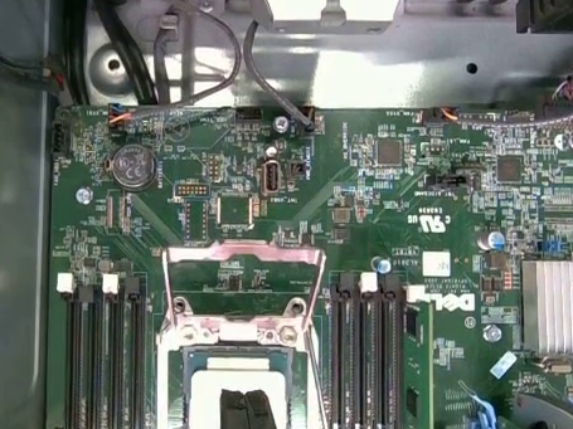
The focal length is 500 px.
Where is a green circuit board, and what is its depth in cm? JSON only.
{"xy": [403, 194], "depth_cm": 23.8}
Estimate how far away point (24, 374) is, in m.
0.217
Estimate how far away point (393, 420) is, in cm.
22.8
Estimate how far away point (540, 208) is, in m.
0.237
